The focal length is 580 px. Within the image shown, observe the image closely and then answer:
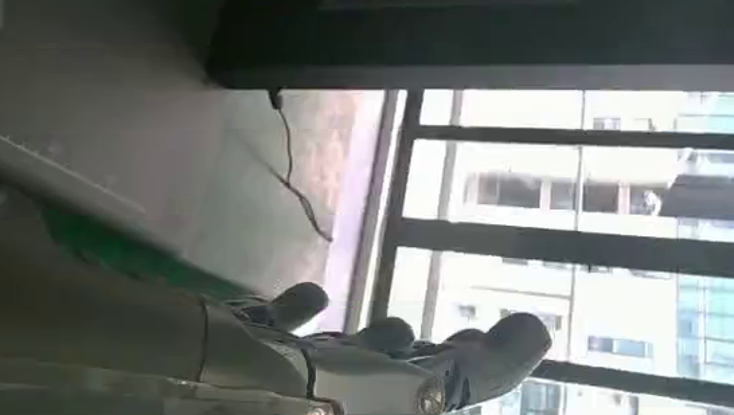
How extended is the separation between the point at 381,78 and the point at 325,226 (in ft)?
1.308

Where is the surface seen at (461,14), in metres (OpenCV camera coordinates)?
(0.069, -0.141, 0.414)

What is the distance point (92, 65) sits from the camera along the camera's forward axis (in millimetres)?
359

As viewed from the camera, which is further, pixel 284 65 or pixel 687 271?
pixel 687 271

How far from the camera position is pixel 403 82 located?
433 mm

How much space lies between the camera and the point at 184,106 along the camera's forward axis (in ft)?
1.499

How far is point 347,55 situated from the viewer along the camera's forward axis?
43.6 cm

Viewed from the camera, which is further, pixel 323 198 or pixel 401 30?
pixel 323 198

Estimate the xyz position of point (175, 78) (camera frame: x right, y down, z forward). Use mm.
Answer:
(-144, -97, 440)

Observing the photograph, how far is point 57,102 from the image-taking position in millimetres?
337

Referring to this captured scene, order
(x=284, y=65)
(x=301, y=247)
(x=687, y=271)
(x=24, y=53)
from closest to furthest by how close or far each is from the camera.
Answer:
(x=24, y=53), (x=284, y=65), (x=301, y=247), (x=687, y=271)

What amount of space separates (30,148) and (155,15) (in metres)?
0.139

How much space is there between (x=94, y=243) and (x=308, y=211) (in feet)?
1.159

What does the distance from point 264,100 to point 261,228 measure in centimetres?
13.4

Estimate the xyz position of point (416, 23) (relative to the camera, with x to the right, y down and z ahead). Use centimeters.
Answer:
(3.7, -13.7, 42.4)

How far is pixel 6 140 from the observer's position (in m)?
0.308

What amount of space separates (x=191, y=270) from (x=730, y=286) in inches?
103.64

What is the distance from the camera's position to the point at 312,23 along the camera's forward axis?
0.455m

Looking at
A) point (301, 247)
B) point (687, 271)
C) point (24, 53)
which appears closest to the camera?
point (24, 53)

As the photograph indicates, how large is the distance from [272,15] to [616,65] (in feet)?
0.879

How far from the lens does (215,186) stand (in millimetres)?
518

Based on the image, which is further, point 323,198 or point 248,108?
point 323,198

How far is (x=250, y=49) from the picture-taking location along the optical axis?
1.531 ft
